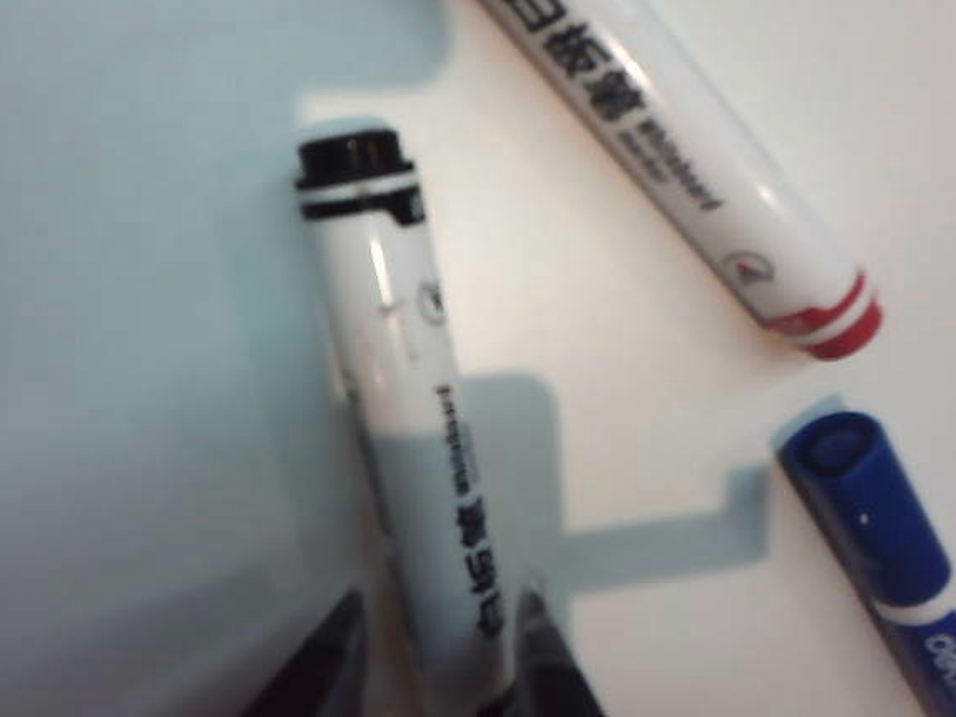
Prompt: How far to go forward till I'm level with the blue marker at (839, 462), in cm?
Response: about 2.9 centimetres

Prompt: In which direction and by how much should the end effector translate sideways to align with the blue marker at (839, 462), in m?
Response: right: 0.059 metres

